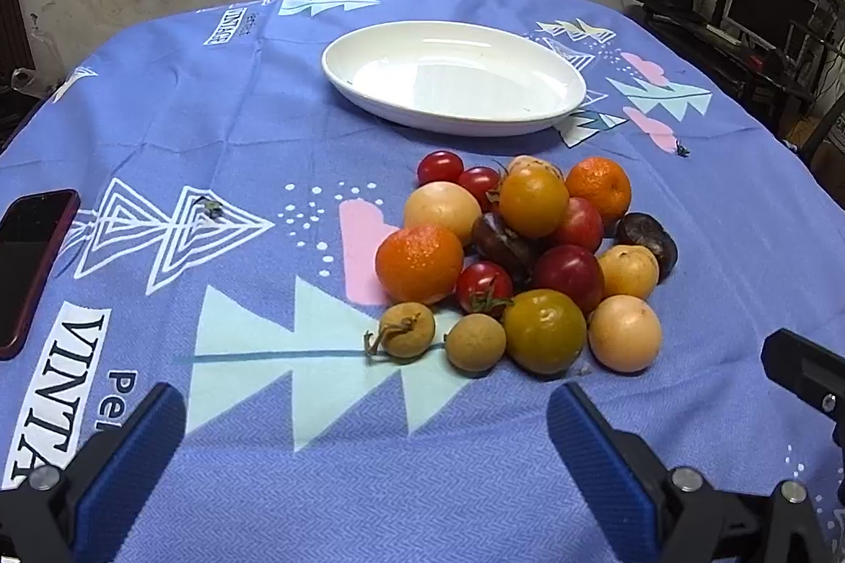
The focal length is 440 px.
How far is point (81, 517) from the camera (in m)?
0.06
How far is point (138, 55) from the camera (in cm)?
52.4
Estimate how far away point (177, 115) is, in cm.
38.4
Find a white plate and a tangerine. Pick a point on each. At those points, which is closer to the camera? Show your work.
White plate: at (454, 78), depth ≈ 42.4 cm
Tangerine: at (418, 260), depth ≈ 21.6 cm
Depths: 21.6 < 42.4
Closer: tangerine
